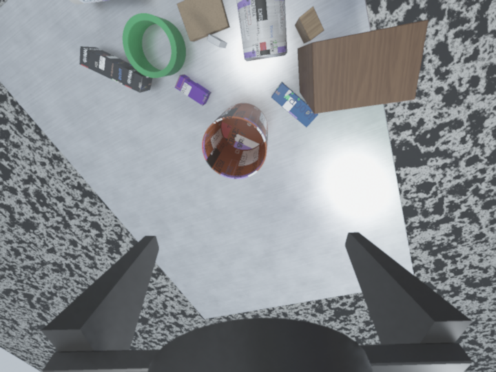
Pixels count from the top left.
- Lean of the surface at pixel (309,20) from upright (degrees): 90°
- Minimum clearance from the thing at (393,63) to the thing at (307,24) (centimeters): 0.5 cm
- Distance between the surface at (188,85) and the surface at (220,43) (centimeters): 10.2 cm
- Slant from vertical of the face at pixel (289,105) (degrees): 90°
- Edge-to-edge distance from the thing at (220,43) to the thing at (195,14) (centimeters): 0.5 cm
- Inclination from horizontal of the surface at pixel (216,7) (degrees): 0°
